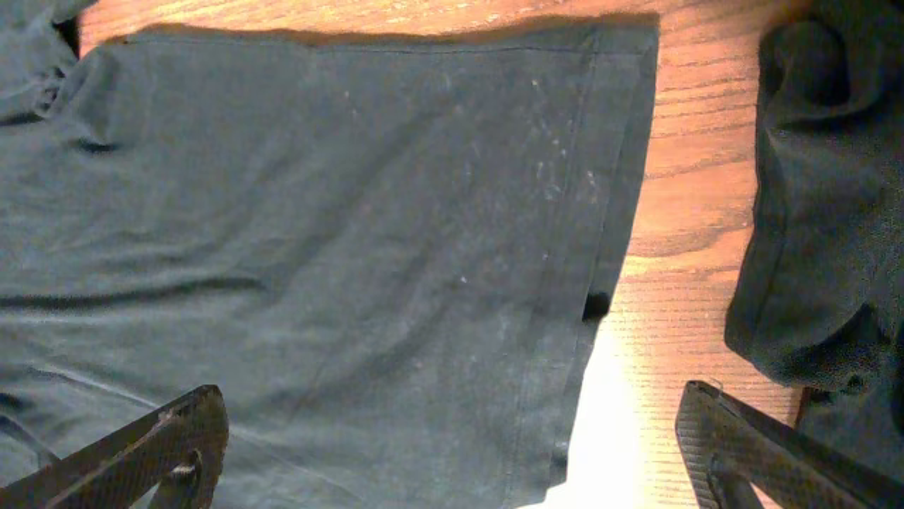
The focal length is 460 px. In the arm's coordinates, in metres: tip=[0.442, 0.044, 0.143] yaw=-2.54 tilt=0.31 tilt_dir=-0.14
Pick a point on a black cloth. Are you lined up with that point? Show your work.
Black cloth: pixel (817, 304)
Going straight down, the gripper lands at: (517, 257)
Offset right in the picture ≈ 0.126 m
Offset up in the picture ≈ -0.007 m
Picture right, in the arm's axes = (cos(yaw), sin(yaw)) = (cos(-2.54), sin(-2.54)) = (-0.824, -0.566)
Picture up, in the arm's axes = (-sin(yaw), cos(yaw)) = (0.566, -0.824)
Move = offset right × picture right + offset up × picture up = 0.126 × (-0.824, -0.566) + (-0.007) × (0.566, -0.824) = (-0.108, -0.066) m
New position = tip + move = (0.442, 0.044) + (-0.108, -0.066) = (0.334, -0.022) m
Length of the move = √((-0.108)² + (-0.066)²) = 0.127 m
Lined up (within 0.02 m)? 0.127 ≥ 0.02, so no
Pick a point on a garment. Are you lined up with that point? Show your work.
Garment: pixel (315, 225)
Going straight down, the gripper lands at: (517, 257)
Offset right in the picture ≈ -0.116 m
Offset up in the picture ≈ 0.013 m
Picture right, in the arm's axes = (cos(yaw), sin(yaw)) = (cos(-2.54), sin(-2.54)) = (-0.824, -0.566)
Picture up, in the arm's axes = (-sin(yaw), cos(yaw)) = (0.566, -0.824)
Move = offset right × picture right + offset up × picture up = -0.116 × (-0.824, -0.566) + 0.013 × (0.566, -0.824) = (0.103, 0.055) m
New position = tip + move = (0.442, 0.044) + (0.103, 0.055) = (0.545, 0.099) m
Length of the move = √(0.103² + 0.055²) = 0.117 m
Lined up (within 0.02 m)? 0.117 ≥ 0.02, so no
